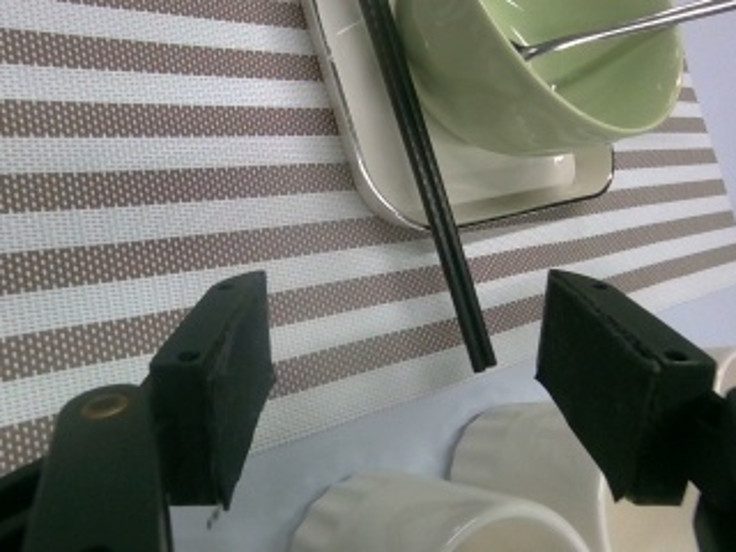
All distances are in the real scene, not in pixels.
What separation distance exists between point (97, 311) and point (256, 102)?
0.298 feet

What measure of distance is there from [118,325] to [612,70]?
0.738ft

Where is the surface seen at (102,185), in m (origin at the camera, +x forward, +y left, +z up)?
(0.148, 0.080, 0.027)

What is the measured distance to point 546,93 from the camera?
0.507ft

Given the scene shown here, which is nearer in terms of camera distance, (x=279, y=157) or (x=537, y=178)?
(x=279, y=157)

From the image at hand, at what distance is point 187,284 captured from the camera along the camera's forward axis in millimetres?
155

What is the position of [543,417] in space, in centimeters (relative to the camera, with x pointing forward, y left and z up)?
(16.5, -5.8, -4.6)

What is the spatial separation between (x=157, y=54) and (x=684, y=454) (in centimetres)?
17.9

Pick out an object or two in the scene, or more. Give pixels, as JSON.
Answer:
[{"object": "small tray", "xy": [376, 182]}]

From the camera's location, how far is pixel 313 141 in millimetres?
188

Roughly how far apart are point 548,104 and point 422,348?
97 millimetres

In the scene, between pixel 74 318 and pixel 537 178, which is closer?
pixel 74 318

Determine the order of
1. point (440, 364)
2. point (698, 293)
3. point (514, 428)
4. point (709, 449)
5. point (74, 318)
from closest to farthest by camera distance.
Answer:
point (709, 449), point (74, 318), point (514, 428), point (440, 364), point (698, 293)

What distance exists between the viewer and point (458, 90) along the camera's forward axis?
178 mm

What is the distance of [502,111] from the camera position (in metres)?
0.174

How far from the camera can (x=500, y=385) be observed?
0.210 m

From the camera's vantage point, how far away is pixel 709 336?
0.300m

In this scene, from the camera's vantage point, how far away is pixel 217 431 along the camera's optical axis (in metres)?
0.071
